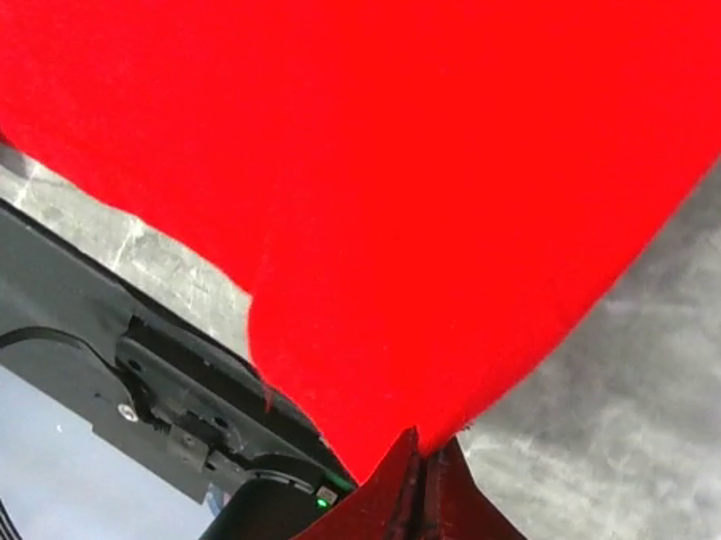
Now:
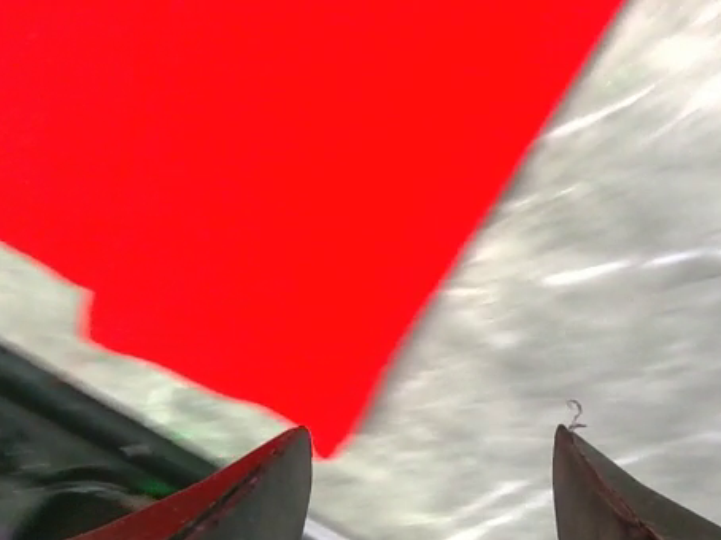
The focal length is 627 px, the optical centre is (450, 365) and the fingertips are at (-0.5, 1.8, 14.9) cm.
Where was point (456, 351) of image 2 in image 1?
[670, 380]
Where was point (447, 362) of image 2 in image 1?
[655, 391]
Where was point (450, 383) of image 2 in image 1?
[659, 416]
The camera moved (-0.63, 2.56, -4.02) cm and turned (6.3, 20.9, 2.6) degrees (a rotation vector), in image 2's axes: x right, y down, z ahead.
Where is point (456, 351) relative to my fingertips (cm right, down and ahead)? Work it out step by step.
Same point in image 1: (670, 380)
Lens distortion: small
Corrected for the turn = (670, 380) rotated by (-6.3, -20.9, -2.6) degrees = (435, 443)
Shift in y = 443 - 351 = 92 px
Pixels from centre = 443 - 365 = 78 px
Depth = (focal length * move down - pixels from centre * move ahead) / shift = (627 * 2.56 - 78 * (-4.02)) / 92 = (1605.12 - (-313.56)) / 92 = 1918.68 / 92 = 20.9 cm
Right of the camera = (x - centre x) * depth / focal length = (456 - 450) * 20.9 / 627 = 0.2 cm
Down from the camera = (y - centre y) * depth / focal length = (351 - 365) * 20.9 / 627 = -0.5 cm
From the fingertips = (right, down, depth) - fingertips = (0.2, -0.5, 20.9) - (-0.5, 1.8, 14.9) = (0.7, -2.3, 6.0) cm
If I closed now, would that point be between the fingertips? no
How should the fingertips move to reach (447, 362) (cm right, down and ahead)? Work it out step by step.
Same point in image 1: (655, 391)
Lens distortion: small
Corrected for the turn = (655, 391) rotated by (-6.3, -20.9, -2.6) degrees = (423, 454)
Shift in y = 454 - 362 = 92 px
Pixels from centre = 454 - 365 = 89 px
Depth = (focal length * move down - pixels from centre * move ahead) / shift = (627 * 2.56 - 89 * (-4.02)) / 92 = (1605.12 - (-357.78)) / 92 = 1962.9 / 92 = 21.3 cm
Right of the camera = (x - centre x) * depth / focal length = (447 - 450) * 21.3 / 627 = -0.1 cm
Down from the camera = (y - centre y) * depth / focal length = (362 - 365) * 21.3 / 627 = -0.1 cm
From the fingertips = (right, down, depth) - fingertips = (-0.1, -0.1, 21.3) - (-0.5, 1.8, 14.9) = (0.4, -1.9, 6.4) cm
If I closed now, would that point be between the fingertips? no
